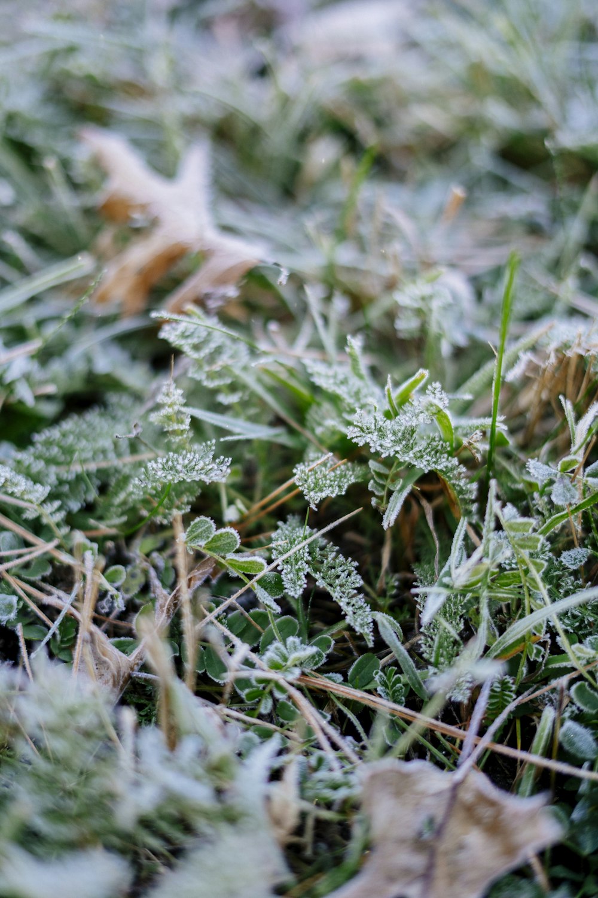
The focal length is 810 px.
does the blade of grass with frost tip at (500, 355) exceed 400 millimetres in distance from the camera
Answer in JSON.

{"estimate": false}

Please report the distance between the lens and the dry brown leaf at (168, 226). [mm] Roughly is fine. Answer in JSON.

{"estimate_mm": 272}

Camera-wise, the green leaf at (538, 749) or pixel (571, 234), which is closer? Answer in JSON.

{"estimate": "green leaf at (538, 749)"}

Calculate the distance from the blade of grass with frost tip at (500, 355) to the dry brown leaf at (168, 226). [mm] Roughly is fine. Answer in JSON.

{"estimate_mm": 130}

i need the depth for pixel (206, 123)
[mm] Roughly is fine. Answer in JSON.

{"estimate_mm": 332}

Can you see whether pixel (116, 169) or pixel (520, 706) is farther from the camera? Answer in JSON.

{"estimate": "pixel (116, 169)"}

Not the pixel distance, the real one: how far is the green leaf at (538, 749) from pixel (571, 234) (mm)? Roughly is fine. Answer in JSON.

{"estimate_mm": 189}

